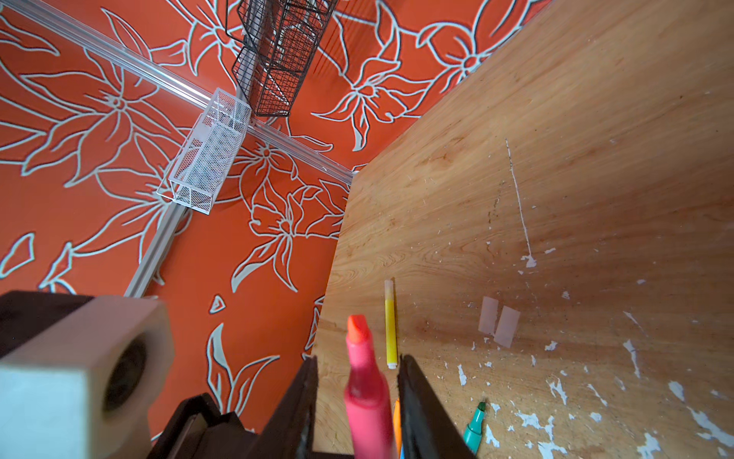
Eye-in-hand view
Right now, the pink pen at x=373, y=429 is 2 cm from the gripper tips.
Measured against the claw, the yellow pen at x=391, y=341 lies right.
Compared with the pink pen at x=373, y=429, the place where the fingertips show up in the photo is higher.
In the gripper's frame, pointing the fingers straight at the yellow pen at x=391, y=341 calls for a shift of 5 cm right and 25 cm down.
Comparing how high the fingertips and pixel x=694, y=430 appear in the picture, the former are higher.
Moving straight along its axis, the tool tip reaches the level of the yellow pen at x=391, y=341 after 22 cm.
